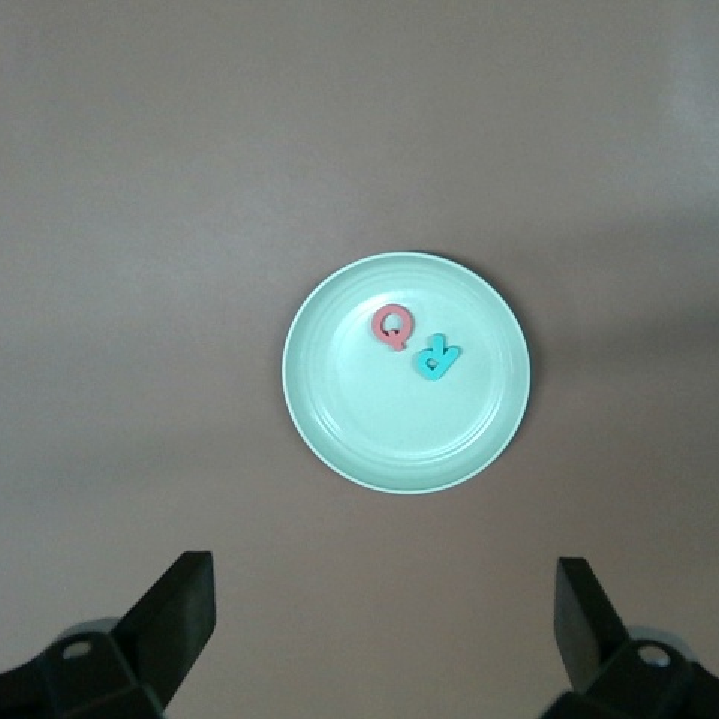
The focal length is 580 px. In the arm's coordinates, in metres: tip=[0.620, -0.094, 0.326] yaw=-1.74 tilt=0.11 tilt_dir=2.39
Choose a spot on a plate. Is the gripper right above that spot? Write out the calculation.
Plate: at (406, 367)
Going straight down, the gripper lands at: (432, 372)
Gap right in the image ~ -0.022 m
Gap up in the image ~ 0.003 m
Image right, in the arm's axes = (cos(yaw), sin(yaw)) = (cos(-1.74), sin(-1.74)) = (-0.168, -0.986)
Image up, in the arm's axes = (-sin(yaw), cos(yaw)) = (0.986, -0.168)
Move = gap right * image right + gap up * image up = -0.022 * (-0.168, -0.986) + 0.003 * (0.986, -0.168) = (0.007, 0.021) m
Target = tip + move = (0.620, -0.094) + (0.007, 0.021) = (0.627, -0.073) m
Distance to move = sqrt(0.007**2 + 0.021**2) = 0.022 m
Lined up (within 0.02 m)? 0.022 >= 0.02, so no
